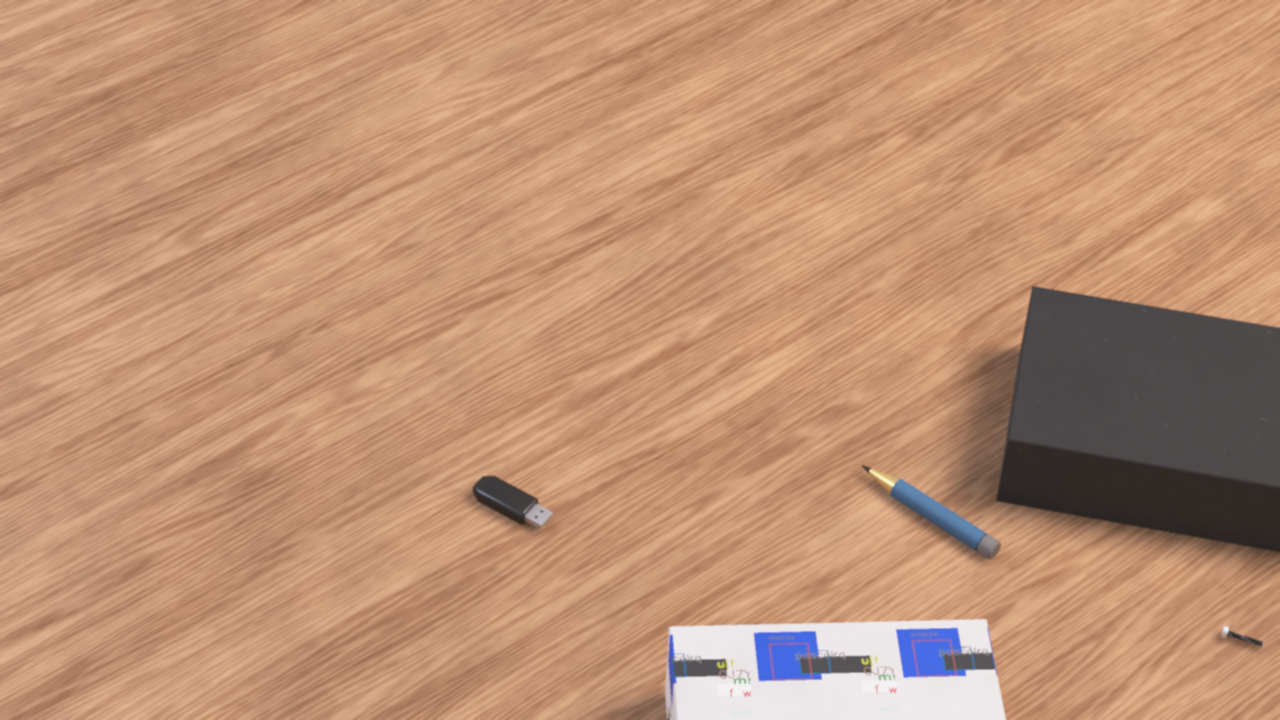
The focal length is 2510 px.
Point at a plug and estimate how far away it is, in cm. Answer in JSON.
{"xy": [511, 501], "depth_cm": 145.3}
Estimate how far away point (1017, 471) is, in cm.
145.5
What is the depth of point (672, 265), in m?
1.613
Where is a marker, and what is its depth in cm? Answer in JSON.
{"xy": [938, 514], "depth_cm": 145.4}
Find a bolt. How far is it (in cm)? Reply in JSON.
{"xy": [1240, 636], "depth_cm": 140.4}
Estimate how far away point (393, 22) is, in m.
1.783
